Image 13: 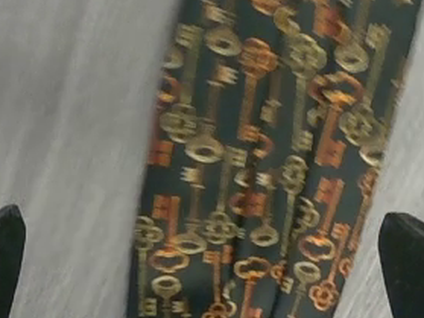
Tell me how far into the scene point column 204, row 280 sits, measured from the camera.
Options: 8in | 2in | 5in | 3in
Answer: 8in
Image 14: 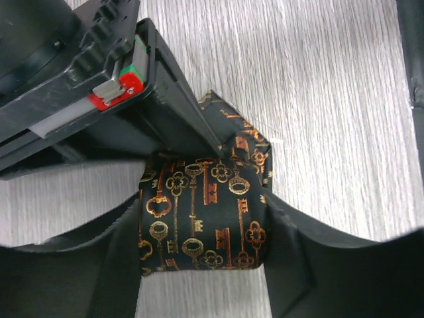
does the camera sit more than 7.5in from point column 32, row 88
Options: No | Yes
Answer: No
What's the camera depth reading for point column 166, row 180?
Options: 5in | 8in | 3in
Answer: 5in
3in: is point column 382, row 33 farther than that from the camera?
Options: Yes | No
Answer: Yes
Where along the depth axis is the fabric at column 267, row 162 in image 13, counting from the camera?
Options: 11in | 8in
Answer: 8in
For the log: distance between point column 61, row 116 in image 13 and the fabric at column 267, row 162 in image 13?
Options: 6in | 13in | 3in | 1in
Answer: 3in
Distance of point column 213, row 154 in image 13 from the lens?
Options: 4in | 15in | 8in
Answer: 8in
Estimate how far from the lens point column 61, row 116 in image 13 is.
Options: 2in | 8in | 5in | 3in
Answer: 8in
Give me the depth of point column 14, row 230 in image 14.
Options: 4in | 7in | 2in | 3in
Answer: 7in
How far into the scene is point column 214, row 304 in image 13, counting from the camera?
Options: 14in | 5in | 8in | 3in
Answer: 8in
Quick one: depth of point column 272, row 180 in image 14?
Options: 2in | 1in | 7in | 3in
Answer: 7in
